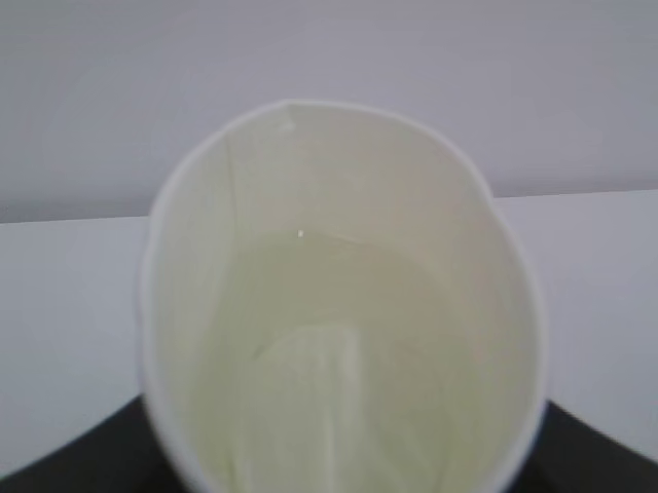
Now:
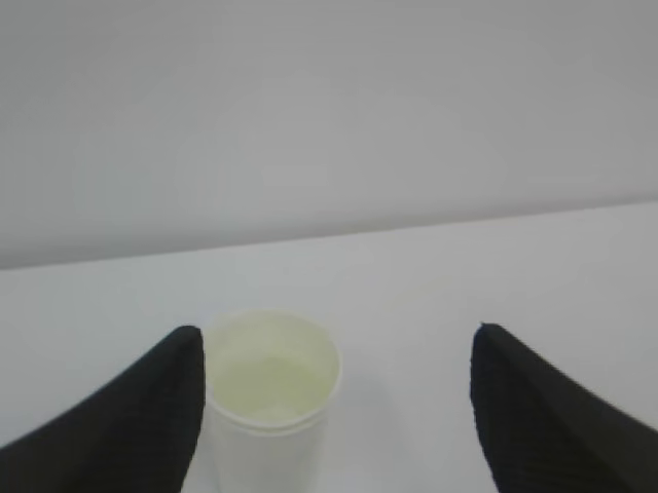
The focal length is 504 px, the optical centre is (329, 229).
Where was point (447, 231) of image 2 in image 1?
[540, 216]
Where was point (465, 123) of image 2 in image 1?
[573, 91]
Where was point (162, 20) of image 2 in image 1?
out of view
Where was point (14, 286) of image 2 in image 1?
[67, 251]
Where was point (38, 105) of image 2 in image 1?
[96, 54]
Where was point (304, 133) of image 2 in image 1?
[384, 96]
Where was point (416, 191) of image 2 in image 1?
[506, 169]
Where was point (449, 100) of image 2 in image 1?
[558, 62]
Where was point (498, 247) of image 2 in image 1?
[602, 238]
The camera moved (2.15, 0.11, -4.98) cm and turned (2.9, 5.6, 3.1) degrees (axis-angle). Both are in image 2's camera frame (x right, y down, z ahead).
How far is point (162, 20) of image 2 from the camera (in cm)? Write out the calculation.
Same point in image 1: out of view, so can't triangulate
Estimated depth ≈ 39.0 cm
